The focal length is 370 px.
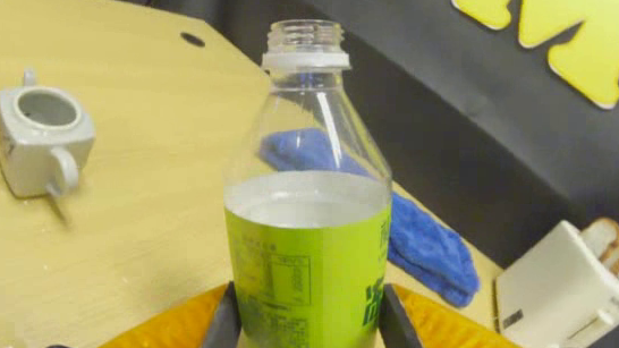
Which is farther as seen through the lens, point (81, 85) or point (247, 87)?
point (247, 87)

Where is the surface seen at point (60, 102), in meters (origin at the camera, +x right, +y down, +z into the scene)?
(-0.191, -0.055, 0.225)

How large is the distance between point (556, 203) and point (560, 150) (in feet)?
0.326

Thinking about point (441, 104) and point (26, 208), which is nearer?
point (26, 208)

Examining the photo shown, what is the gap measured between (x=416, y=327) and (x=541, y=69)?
0.574 metres

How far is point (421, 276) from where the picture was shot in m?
0.414

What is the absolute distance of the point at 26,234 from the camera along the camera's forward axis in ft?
0.626

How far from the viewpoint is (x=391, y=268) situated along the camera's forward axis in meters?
0.416

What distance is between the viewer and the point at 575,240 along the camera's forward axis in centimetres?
36.9

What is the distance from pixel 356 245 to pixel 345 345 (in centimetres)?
4.9

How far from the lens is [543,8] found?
1.546 ft

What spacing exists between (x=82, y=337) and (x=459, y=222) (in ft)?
1.906

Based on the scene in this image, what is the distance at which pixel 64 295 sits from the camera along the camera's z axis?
17.7 centimetres

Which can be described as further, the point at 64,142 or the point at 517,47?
the point at 517,47

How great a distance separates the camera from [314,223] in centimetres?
10.3

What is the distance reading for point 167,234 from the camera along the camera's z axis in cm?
27.4

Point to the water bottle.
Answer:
(306, 259)

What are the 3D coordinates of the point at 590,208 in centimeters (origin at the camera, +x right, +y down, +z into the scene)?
(45.6, 8.1, 46.4)
